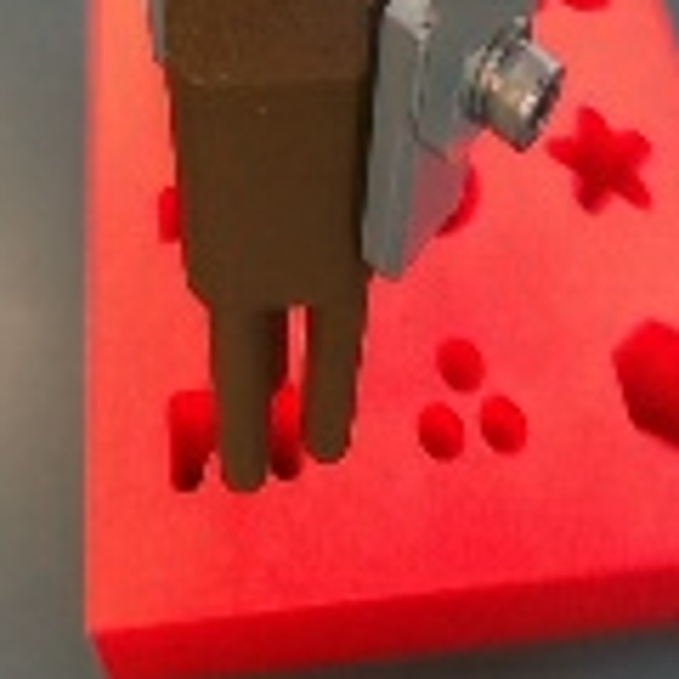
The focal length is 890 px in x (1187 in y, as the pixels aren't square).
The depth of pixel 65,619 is 300mm.
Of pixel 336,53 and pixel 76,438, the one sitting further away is pixel 76,438.
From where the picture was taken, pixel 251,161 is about 137mm away.
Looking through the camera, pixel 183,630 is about 260mm away.
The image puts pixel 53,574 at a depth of 306mm.
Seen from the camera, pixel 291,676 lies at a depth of 300mm.
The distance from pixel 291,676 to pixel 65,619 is 79mm.
